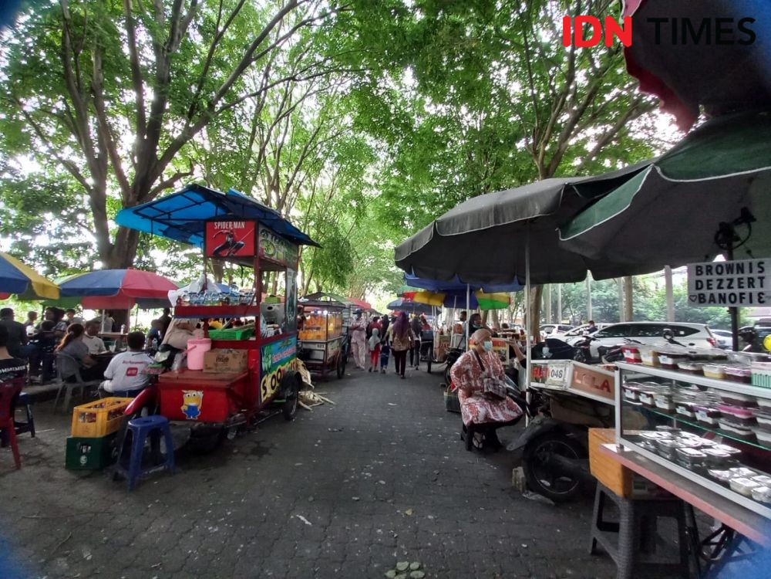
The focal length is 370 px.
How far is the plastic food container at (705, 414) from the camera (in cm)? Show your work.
Opposite edges: (694, 415), (719, 415)
Actual size ≈ 13.2 cm
Size in the image = 719 − 694 = 25 px
Depth = focal length × actual size / size in the image = 370 × 13.2 / 25 = 195.4 cm
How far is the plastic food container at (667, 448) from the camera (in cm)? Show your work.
Opposite edges: (669, 438), (670, 460)
Actual size ≈ 12.8 cm
Size in the image = √((670 − 669)² + (460 − 438)²) = 22 px
Depth = focal length × actual size / size in the image = 370 × 12.8 / 22 = 215.3 cm
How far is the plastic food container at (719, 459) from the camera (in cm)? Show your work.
Opposite edges: (705, 459), (737, 460)
Actual size ≈ 16.7 cm
Size in the image = √((737 − 705)² + (460 − 459)²) = 32 px
Depth = focal length × actual size / size in the image = 370 × 16.7 / 32 = 193.1 cm
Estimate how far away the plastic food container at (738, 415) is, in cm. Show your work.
Opposite edges: (718, 408), (755, 418)
Actual size ≈ 19.2 cm
Size in the image = √((755 − 718)² + (418 − 408)²) = 38 px
Depth = focal length × actual size / size in the image = 370 × 19.2 / 38 = 186.9 cm
